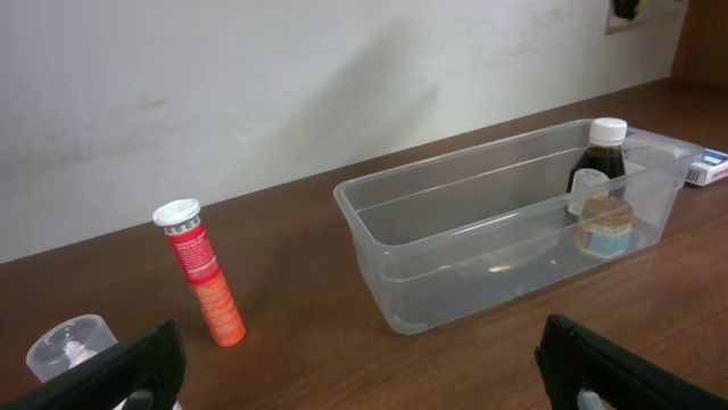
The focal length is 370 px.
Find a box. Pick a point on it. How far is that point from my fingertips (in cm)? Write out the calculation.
Where the fingertips would meet: pixel (361, 337), depth ≈ 9.5 cm
Box: pixel (463, 231), depth ≈ 27.3 cm
Ahead = object depth - fingertip depth = 27.3 - 9.5 = 17.8 cm
Right of the fingertips ≈ 7.4 cm
Down from the fingertips ≈ -1.5 cm
Distance = √(ahead² + right² + down²) = √(17.8² + 7.4² + (-1.5)²) = 19.3 cm
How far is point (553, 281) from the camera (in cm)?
34.3
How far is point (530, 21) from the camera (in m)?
0.710
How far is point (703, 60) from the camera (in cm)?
83.2
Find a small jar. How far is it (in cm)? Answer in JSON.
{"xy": [605, 218], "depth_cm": 32.8}
